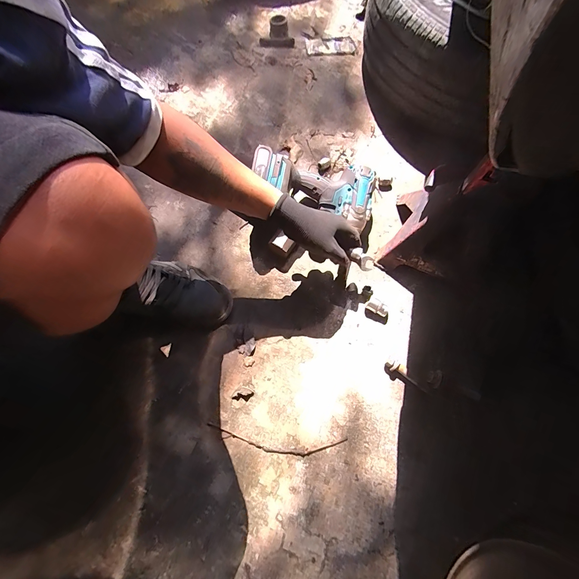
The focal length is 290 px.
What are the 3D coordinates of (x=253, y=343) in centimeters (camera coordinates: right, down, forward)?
(-6.5, 9.7, 52.2)

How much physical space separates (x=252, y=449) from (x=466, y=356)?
0.396m

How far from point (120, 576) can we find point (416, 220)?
0.704 meters

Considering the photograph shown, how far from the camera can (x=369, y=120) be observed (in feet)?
2.286

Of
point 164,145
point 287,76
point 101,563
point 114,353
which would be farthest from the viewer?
point 287,76

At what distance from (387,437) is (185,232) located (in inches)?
20.90

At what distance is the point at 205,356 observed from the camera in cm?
51.3

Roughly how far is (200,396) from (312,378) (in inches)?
7.55

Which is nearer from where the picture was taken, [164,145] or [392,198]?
[164,145]

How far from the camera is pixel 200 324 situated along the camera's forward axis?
1.664 ft

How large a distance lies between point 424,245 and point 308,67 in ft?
1.933

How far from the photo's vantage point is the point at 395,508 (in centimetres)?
43.9

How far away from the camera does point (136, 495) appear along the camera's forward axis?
44.6 centimetres

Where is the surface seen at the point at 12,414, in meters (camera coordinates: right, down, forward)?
(-0.442, 0.200, 0.466)

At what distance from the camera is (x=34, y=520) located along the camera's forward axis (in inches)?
16.81

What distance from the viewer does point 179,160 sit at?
1.181 feet

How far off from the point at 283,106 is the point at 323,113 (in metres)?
0.100

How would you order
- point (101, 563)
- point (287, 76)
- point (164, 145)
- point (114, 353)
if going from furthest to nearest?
point (287, 76) → point (114, 353) → point (101, 563) → point (164, 145)

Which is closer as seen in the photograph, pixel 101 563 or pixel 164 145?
pixel 164 145

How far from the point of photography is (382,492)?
446 millimetres

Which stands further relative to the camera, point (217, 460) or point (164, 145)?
point (217, 460)

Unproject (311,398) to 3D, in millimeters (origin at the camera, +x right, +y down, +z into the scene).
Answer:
(38, 185, 497)

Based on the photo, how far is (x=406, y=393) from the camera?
496 mm
